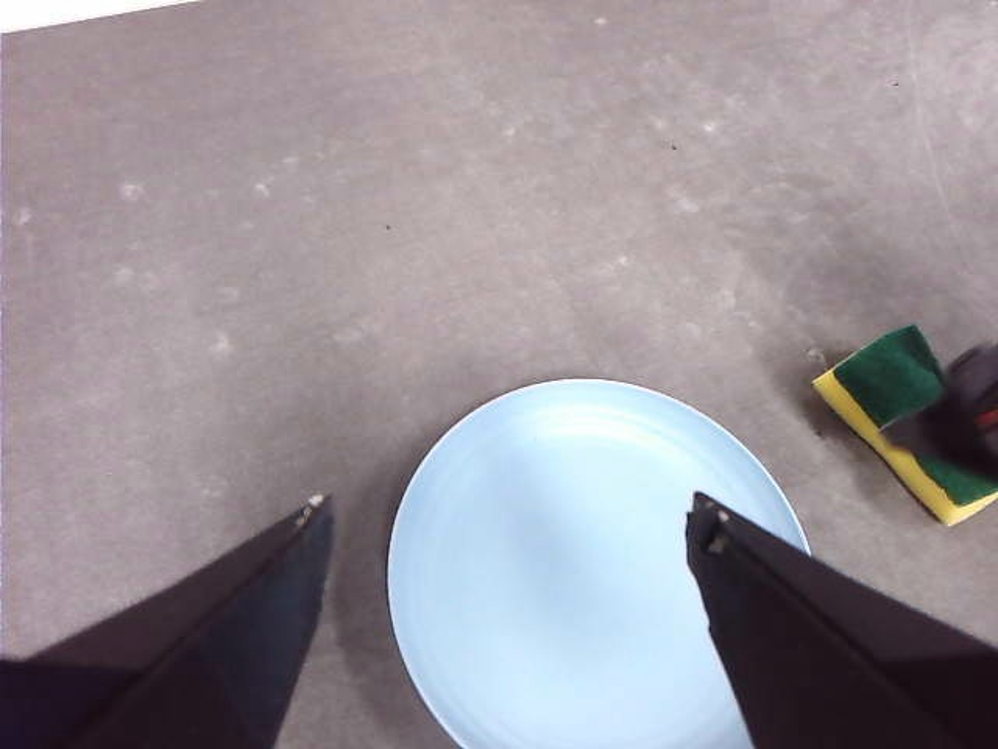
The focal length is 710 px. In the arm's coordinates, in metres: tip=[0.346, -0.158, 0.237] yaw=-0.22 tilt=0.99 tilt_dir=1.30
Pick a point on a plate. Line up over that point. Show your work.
Plate: pixel (549, 620)
Going straight down, the gripper lands at: (478, 732)
Gap right in the image ~ 0.033 m
Gap up in the image ~ 0.049 m
Image right, in the arm's axes = (cos(yaw), sin(yaw)) = (cos(-0.22), sin(-0.22)) = (0.976, -0.218)
Image up, in the arm's axes = (-sin(yaw), cos(yaw)) = (0.218, 0.976)
Move = gap right * image right + gap up * image up = 0.033 * (0.976, -0.218) + 0.049 * (0.218, 0.976) = (0.043, 0.041) m
Goal = tip + move = (0.346, -0.158) + (0.043, 0.041) = (0.389, -0.117) m
Length of the move = sqrt(0.043**2 + 0.041**2) = 0.059 m
Lined up before moving (within 0.02 m)? 0.059 >= 0.02, so no
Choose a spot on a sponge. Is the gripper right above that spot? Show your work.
Sponge: pixel (889, 381)
Going straight down, the gripper lands at: (478, 732)
Gap right in the image ~ 0.225 m
Gap up in the image ~ 0.173 m
Image right, in the arm's axes = (cos(yaw), sin(yaw)) = (cos(-0.22), sin(-0.22)) = (0.976, -0.218)
Image up, in the arm's axes = (-sin(yaw), cos(yaw)) = (0.218, 0.976)
Move = gap right * image right + gap up * image up = 0.225 * (0.976, -0.218) + 0.173 * (0.218, 0.976) = (0.257, 0.120) m
Goal = tip + move = (0.346, -0.158) + (0.257, 0.120) = (0.603, -0.038) m
Length of the move = sqrt(0.257**2 + 0.120**2) = 0.284 m
Lined up (within 0.02 m)? 0.284 >= 0.02, so no
